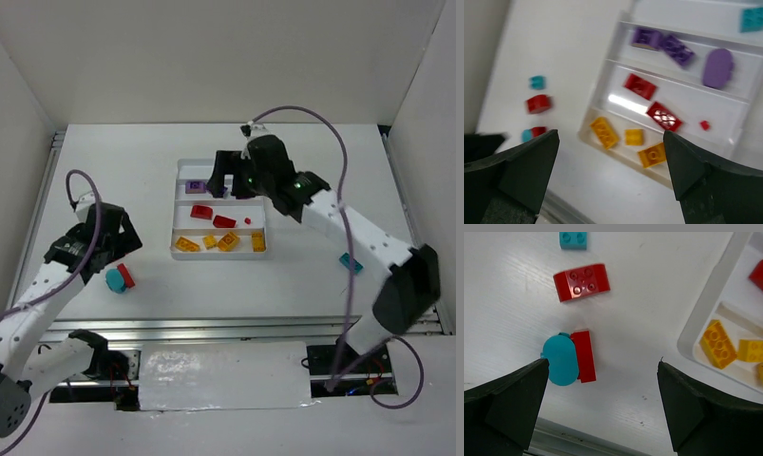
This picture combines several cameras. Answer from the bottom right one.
Give me the range from the camera to the slim red brick near x=583, y=356.
Options: 24.3 centimeters | 14.5 centimeters
-> 24.3 centimeters
Range to the square teal brick near x=573, y=232?
Options: 15.0 centimeters | 22.8 centimeters
-> 22.8 centimeters
How much distance separates the camera from point x=608, y=257?
Options: 3.4 centimeters | 6.6 centimeters | 13.1 centimeters | 25.8 centimeters
-> 25.8 centimeters
What's the straight distance from point x=518, y=314 over to the slim red brick near x=583, y=356?
Options: 3.0 centimeters | 10.1 centimeters | 5.5 centimeters | 1.6 centimeters
-> 10.1 centimeters
